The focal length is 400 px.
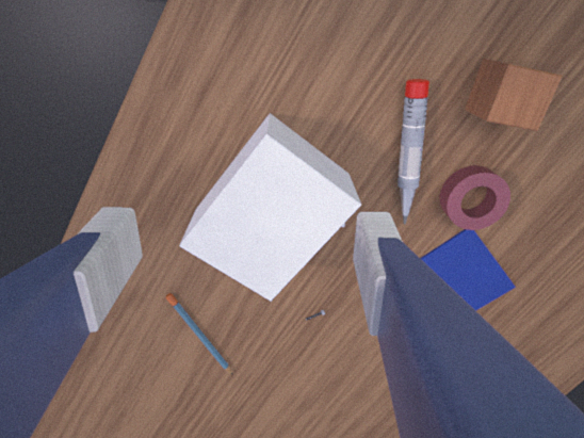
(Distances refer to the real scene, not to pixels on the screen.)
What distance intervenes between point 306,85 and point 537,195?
0.803 feet

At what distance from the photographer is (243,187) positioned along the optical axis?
0.292 meters

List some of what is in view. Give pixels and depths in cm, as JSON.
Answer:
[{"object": "pencil", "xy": [197, 331], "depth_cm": 43.5}, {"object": "marker", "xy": [411, 141], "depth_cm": 32.8}, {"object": "tile", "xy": [469, 269], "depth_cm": 40.8}, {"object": "cube", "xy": [512, 94], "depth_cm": 28.7}, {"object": "box", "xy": [271, 210], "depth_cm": 30.2}]

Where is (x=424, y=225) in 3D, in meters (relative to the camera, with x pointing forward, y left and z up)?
(0.387, -0.129, -0.006)

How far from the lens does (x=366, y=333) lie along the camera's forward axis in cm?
45.0

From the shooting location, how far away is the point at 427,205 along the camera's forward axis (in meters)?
0.376

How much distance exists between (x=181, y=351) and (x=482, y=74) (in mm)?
410

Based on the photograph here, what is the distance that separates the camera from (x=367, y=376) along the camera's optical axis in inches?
18.94

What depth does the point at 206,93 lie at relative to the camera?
0.324 metres

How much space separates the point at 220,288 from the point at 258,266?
0.354ft

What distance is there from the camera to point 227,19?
298mm

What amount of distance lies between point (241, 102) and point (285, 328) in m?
0.249

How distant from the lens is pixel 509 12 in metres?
0.298

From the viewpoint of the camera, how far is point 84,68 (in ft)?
3.862

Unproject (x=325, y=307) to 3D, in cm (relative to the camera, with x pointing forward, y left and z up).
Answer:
(43.2, -3.6, -9.4)
